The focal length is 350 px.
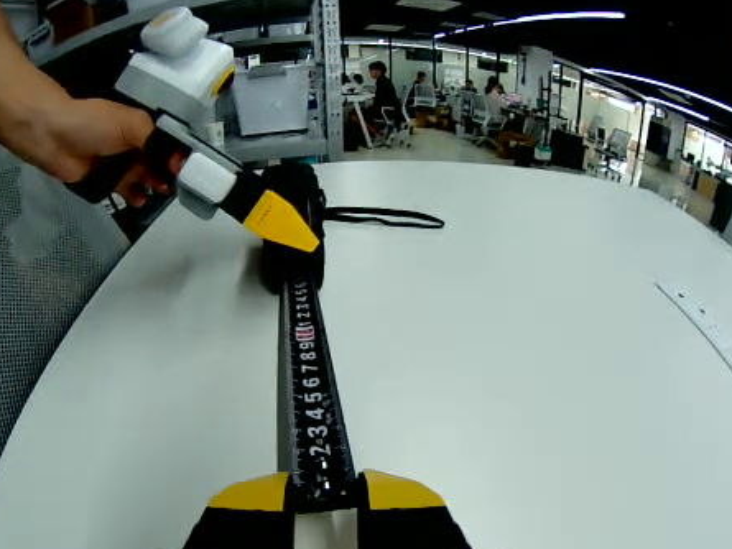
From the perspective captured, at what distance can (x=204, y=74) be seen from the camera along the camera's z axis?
0.201 metres

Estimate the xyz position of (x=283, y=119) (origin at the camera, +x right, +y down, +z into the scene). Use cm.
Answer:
(-28.4, -57.2, 115.1)

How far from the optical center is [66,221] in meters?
0.259

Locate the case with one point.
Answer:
[296,272]

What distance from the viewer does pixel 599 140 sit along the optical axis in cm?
468.7

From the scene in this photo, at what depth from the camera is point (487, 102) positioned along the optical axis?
4719 mm

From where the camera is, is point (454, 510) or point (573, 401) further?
point (573, 401)

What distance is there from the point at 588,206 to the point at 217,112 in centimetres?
125.9

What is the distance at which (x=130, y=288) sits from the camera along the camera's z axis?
26.2 centimetres

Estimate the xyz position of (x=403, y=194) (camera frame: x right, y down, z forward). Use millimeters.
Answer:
(51, -107, 454)

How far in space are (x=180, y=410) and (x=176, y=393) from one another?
13mm

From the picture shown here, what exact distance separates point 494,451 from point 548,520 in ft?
0.151

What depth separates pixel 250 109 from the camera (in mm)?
1100

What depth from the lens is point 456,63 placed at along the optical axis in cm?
550.4

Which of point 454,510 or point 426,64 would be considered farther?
point 426,64

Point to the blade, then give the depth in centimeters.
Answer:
(310, 396), 14.3 centimeters

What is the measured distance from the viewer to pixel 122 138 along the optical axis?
17.8 cm

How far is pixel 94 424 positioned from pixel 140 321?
3.89 inches

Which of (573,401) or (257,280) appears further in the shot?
(257,280)
